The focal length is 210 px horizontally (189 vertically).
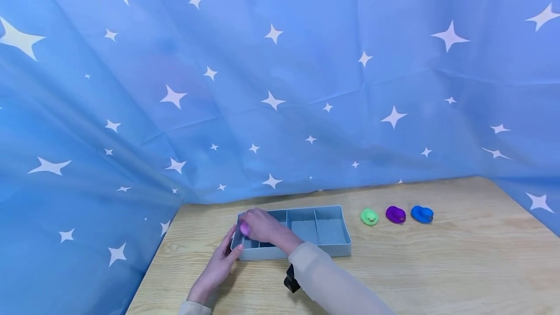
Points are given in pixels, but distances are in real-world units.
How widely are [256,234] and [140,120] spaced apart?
41.0cm

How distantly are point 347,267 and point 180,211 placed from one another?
0.563 meters

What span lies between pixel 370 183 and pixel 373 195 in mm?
41

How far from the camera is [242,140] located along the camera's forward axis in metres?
0.573

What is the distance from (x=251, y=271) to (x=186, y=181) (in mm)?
321

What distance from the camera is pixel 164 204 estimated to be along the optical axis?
0.667 meters

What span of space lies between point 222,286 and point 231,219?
0.208 m

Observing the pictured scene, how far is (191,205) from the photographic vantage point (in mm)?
743

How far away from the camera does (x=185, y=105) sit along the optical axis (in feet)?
1.657

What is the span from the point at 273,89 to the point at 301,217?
1.283 feet

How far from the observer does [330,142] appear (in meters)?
0.571

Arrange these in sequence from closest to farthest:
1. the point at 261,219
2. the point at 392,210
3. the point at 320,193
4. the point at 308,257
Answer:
the point at 308,257
the point at 261,219
the point at 392,210
the point at 320,193

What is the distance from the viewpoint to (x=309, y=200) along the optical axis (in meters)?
0.655

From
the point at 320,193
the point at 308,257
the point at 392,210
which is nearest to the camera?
the point at 308,257

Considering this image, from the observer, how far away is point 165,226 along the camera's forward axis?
674mm

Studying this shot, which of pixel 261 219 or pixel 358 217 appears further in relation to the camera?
pixel 358 217

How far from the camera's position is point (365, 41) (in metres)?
0.409

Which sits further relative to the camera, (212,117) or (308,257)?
(212,117)

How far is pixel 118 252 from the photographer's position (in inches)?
20.03

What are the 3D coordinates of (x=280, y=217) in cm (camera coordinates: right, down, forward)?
(1.8, 18.3, 56.9)

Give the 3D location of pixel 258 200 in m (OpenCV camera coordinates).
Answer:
(-0.057, 0.171, 0.733)

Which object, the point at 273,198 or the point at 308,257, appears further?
the point at 273,198

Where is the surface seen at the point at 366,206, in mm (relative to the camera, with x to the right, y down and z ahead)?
(271, 158, 606)
